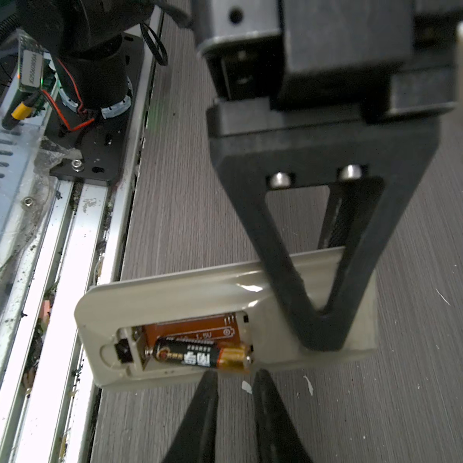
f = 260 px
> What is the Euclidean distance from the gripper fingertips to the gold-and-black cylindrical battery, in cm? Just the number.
1.7
